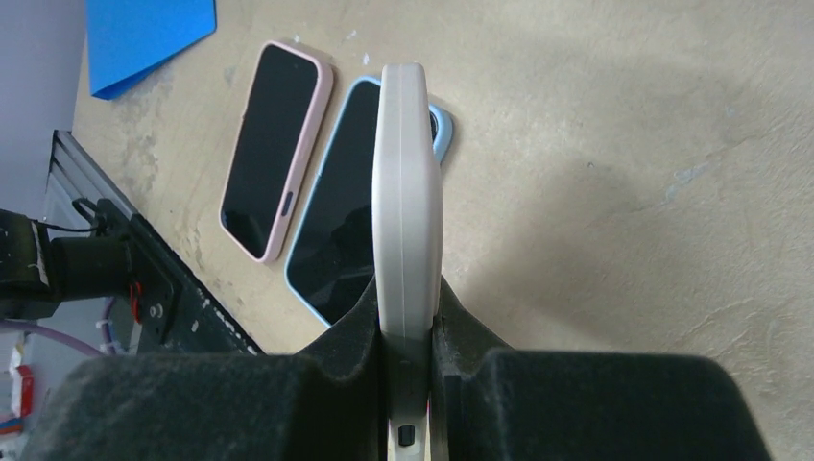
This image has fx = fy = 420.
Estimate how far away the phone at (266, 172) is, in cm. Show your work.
True size ≈ 14.7 cm
Edges: (244, 249), (301, 52)
Apparent size = √((301 - 244)² + (249 - 52)²) = 205 px
Depth = focal length × true size / apparent size = 420 × 14.7 / 205 = 30.1 cm
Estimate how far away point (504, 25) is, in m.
0.204
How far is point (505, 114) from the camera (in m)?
0.205
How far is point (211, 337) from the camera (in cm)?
36.3
